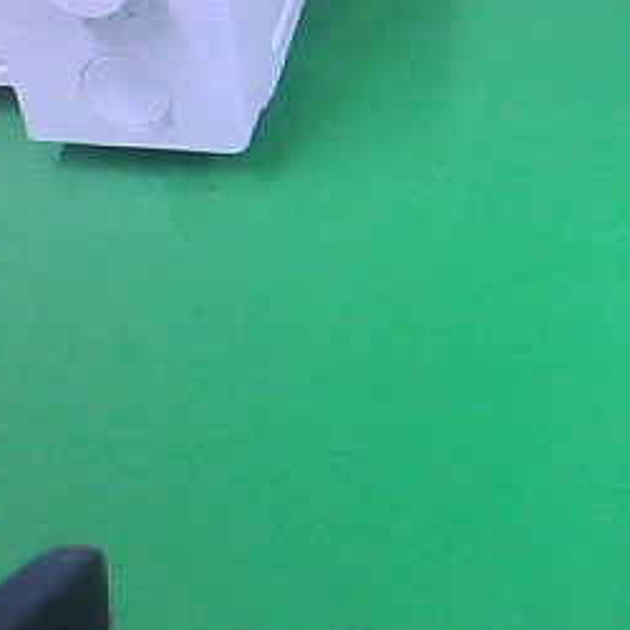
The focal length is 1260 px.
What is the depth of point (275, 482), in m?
0.425
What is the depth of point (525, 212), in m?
0.518
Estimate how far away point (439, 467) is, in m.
0.430
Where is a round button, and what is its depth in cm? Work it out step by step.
Pixel: (124, 86)
Edge pixels: (84, 93), (170, 93)
Apparent size = 170 - 84 = 86 px
True size ~ 3.4 cm
Depth = focal length * true size / apparent size = 1260 * 3.4 / 86 = 49.8 cm
